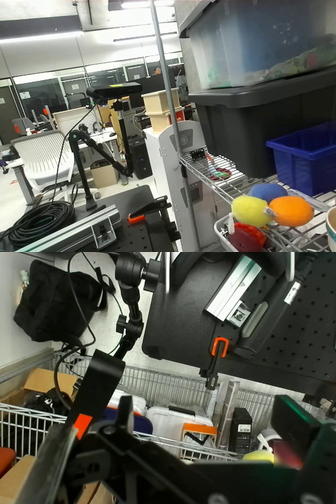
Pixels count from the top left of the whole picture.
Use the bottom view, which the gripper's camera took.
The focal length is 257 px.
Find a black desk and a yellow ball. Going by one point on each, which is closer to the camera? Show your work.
Black desk: pixel (175, 333), depth: about 54.7 cm
Yellow ball: pixel (257, 455), depth: about 61.7 cm
Compare the depths: 54.7 < 61.7
Answer: black desk
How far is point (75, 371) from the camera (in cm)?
144.3
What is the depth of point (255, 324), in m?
0.487
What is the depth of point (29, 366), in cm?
111.0
